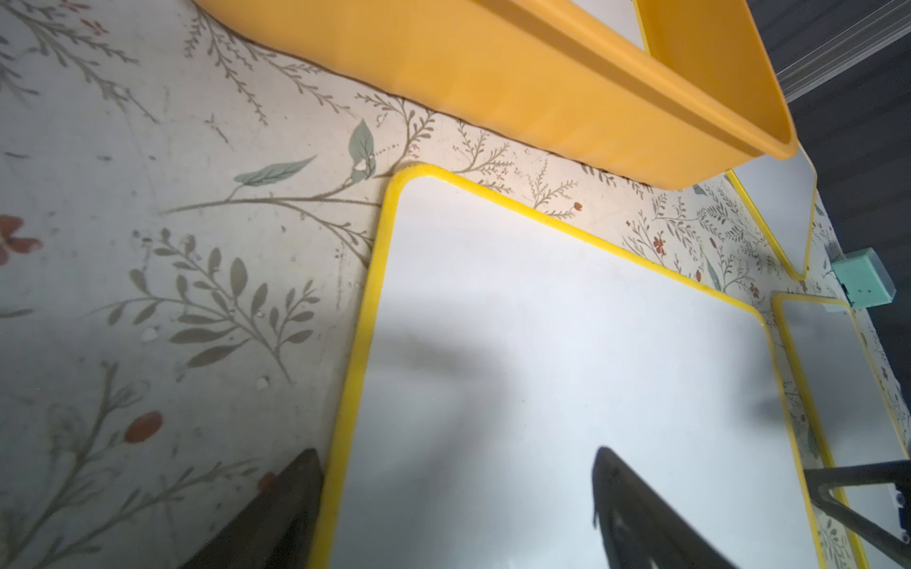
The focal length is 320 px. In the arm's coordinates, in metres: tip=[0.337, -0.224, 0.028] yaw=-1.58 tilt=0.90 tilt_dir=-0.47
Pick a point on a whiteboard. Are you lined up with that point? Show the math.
Whiteboard: at (567, 370)
Spot straight below the gripper: (424, 453)
Error right in the picture: about 0.071 m
Error up in the picture: about 0.028 m
Picture right, in the arm's axes = (cos(yaw), sin(yaw)) = (cos(-1.58), sin(-1.58)) = (-0.009, -1.000)
Picture up, in the arm's axes = (-sin(yaw), cos(yaw)) = (1.000, -0.009)
Move = error right * picture right + error up * picture up = 0.071 * (-0.009, -1.000) + 0.028 * (1.000, -0.009) = (0.027, -0.071) m
Goal = tip + move = (0.337, -0.224) + (0.027, -0.071) = (0.364, -0.295) m
Length of the move = sqrt(0.027^2 + (-0.071)^2) = 0.076 m
Lined up (within 0.02 m)? 0.076 >= 0.02, so no
